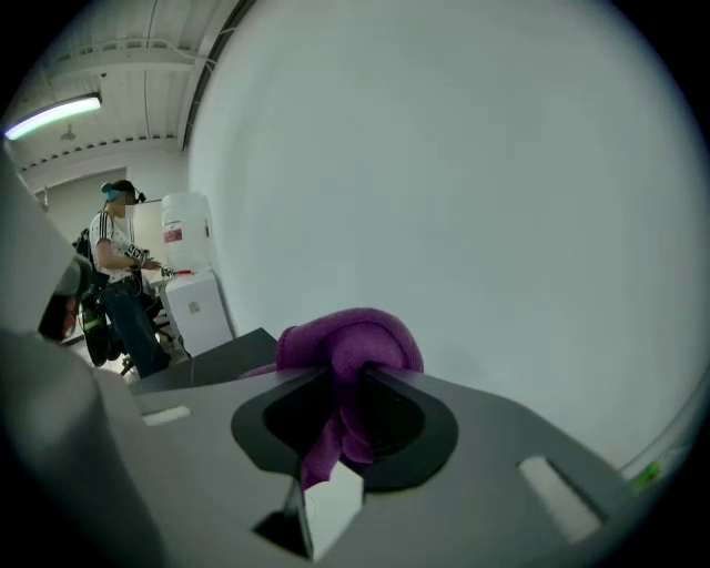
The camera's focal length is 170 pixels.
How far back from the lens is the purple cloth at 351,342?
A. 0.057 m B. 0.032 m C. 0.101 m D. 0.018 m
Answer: C
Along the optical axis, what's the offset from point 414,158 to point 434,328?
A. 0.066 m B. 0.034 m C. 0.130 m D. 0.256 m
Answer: B
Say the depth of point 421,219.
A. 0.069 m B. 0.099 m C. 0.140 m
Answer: C
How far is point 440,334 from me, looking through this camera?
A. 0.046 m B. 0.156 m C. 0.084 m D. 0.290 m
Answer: B
